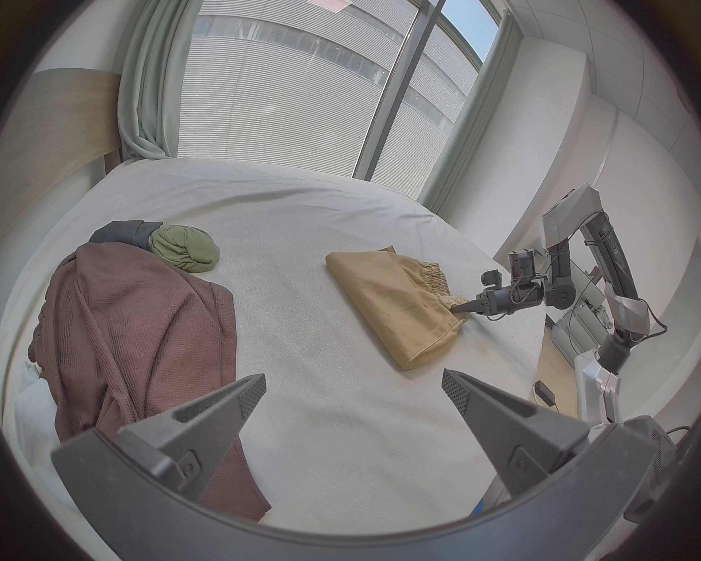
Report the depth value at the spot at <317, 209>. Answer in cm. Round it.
58 cm
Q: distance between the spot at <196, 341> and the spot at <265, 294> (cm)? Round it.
12 cm
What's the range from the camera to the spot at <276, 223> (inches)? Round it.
17 in
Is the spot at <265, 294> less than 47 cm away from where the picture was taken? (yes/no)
yes
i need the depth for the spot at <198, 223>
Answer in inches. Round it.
13 in
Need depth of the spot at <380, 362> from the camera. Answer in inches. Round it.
10 in
